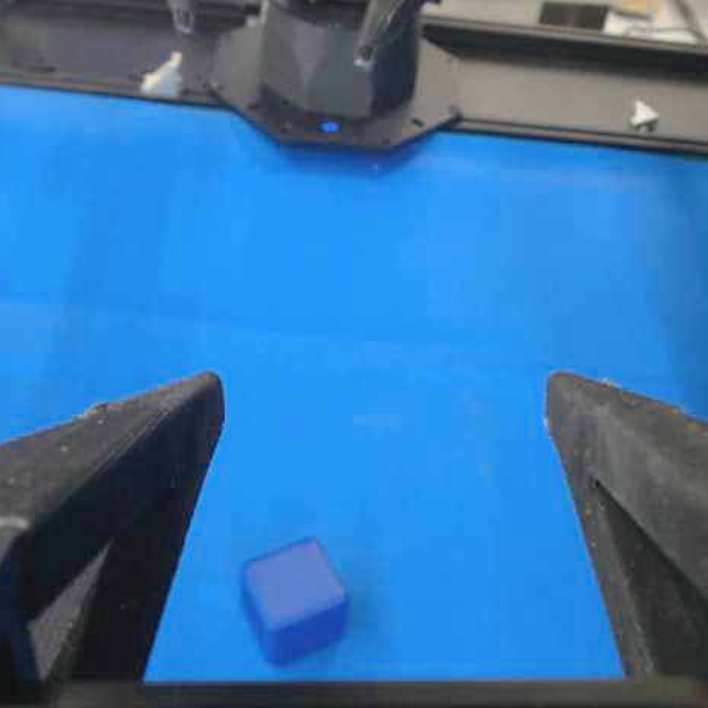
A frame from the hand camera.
the block seen at (x=292, y=595), width
In cm, please. 4.5
